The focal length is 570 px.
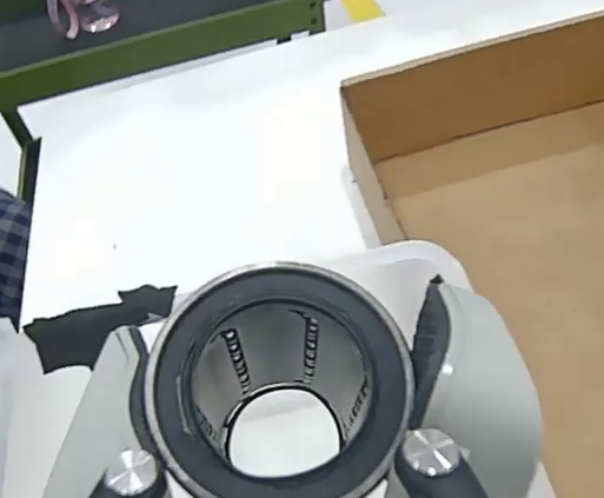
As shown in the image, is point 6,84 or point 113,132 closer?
point 113,132

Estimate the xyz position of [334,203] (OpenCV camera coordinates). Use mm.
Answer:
(18, -30, 398)

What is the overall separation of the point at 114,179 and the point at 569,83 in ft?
1.127

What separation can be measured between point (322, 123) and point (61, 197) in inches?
8.47

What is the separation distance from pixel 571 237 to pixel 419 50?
23.7 cm

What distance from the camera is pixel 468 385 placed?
97mm

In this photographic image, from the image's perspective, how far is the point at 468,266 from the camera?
33.7 centimetres

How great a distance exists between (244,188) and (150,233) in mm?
76

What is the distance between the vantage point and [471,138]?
1.347ft

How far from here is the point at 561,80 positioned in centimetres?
39.5

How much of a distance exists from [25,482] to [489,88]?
0.354 meters

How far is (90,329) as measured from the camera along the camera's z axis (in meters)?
0.231

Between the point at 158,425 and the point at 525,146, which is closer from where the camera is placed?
the point at 158,425

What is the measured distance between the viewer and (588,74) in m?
0.396

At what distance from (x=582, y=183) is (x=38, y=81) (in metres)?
0.831

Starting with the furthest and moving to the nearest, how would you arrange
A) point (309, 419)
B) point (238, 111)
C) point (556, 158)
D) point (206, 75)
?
point (206, 75) > point (238, 111) > point (556, 158) > point (309, 419)

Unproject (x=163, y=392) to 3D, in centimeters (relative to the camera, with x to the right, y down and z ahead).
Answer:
(-2.6, 2.6, 9.9)

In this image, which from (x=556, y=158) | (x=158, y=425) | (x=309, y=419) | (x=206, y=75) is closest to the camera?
(x=158, y=425)

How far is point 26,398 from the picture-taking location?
236 mm

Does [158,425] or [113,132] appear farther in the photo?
[113,132]

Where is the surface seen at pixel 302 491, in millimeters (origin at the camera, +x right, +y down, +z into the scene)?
(-1, 41, 91)

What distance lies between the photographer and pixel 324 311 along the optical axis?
0.359 feet

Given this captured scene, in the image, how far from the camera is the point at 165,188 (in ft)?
1.446
